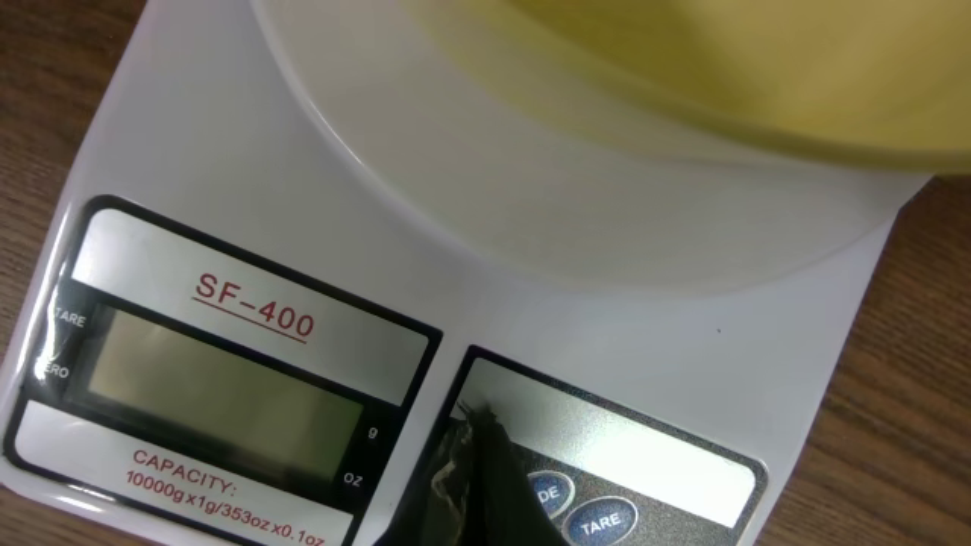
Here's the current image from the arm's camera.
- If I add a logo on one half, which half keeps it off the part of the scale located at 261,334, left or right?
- right
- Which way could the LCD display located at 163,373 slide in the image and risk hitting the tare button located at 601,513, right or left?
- right
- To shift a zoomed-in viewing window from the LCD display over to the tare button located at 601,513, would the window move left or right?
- right
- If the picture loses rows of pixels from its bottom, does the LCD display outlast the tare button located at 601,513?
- yes
